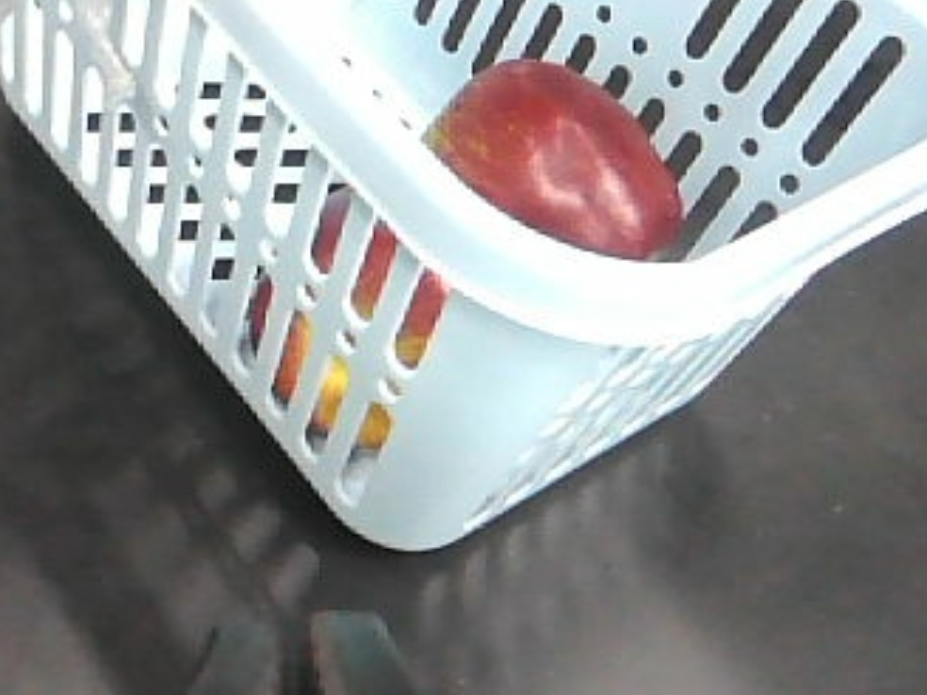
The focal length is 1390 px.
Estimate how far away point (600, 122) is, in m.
0.410
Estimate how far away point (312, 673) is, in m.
0.101
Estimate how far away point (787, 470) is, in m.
0.445
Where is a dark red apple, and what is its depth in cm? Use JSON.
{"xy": [538, 139], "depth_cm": 40.5}
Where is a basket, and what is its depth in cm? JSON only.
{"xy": [739, 21], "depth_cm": 40.7}
